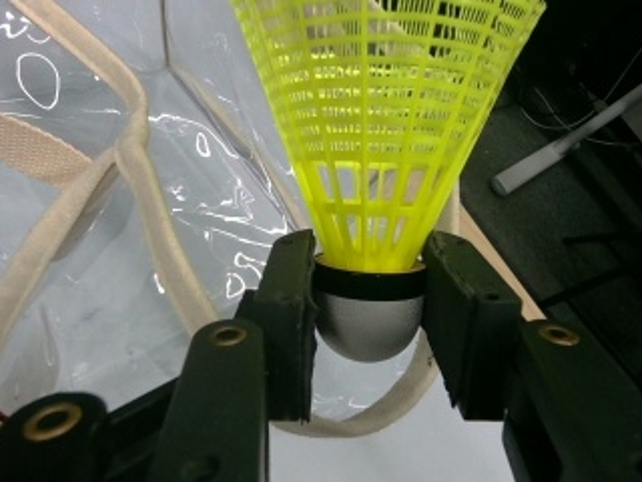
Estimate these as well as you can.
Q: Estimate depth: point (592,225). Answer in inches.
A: Depth: 56.8 inches.
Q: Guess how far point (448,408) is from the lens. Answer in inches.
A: Roughly 12.7 inches from the viewpoint.
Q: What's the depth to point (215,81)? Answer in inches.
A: That's 14.3 inches.
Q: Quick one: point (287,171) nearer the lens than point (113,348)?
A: no
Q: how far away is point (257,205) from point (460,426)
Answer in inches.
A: Somewhere around 8.8 inches.
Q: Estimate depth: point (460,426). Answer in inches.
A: About 12.6 inches from the camera.
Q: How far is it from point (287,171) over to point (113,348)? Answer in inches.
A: It's about 7.0 inches.
